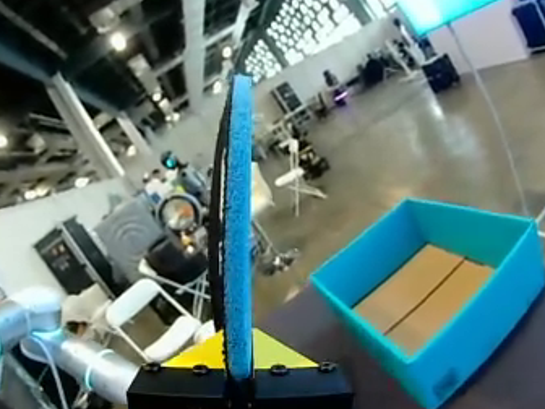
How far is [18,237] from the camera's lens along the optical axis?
394.3 centimetres

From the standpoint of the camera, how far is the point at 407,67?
256.95 inches

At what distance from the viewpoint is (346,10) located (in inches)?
245.67

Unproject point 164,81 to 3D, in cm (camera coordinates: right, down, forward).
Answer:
(-226.7, -263.6, 672.2)

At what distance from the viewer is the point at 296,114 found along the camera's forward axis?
266.77 inches

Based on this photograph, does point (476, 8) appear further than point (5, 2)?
No

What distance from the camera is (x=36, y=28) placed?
347.2cm

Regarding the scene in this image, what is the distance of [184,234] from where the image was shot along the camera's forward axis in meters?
3.152

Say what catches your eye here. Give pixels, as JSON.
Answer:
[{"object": "insole", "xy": [236, 198]}]

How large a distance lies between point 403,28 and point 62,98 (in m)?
6.787

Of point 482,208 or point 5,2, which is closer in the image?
point 482,208

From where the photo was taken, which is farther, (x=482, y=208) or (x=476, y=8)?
(x=482, y=208)

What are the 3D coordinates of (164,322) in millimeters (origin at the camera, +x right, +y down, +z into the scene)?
(-1154, 1285, 3428)

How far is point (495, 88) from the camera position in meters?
3.695

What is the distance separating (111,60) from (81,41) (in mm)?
1078

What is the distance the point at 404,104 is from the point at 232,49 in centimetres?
380.3

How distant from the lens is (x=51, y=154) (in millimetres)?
5883

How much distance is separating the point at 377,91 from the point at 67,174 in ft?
22.542
